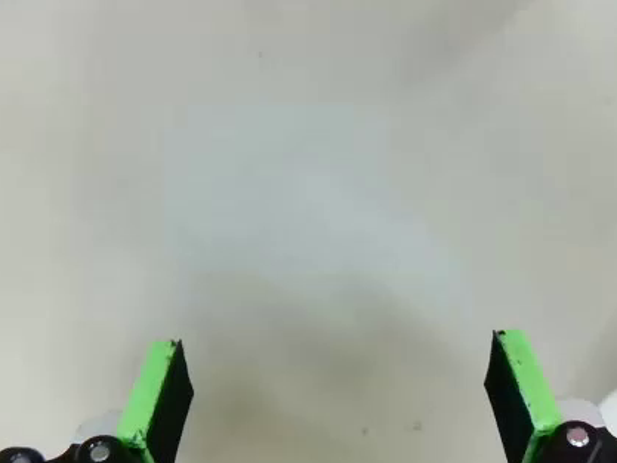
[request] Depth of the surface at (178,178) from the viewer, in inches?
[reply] 9.6 inches
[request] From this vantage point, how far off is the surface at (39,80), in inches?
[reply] 9.4 inches
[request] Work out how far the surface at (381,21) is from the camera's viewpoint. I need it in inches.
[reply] 10.3 inches
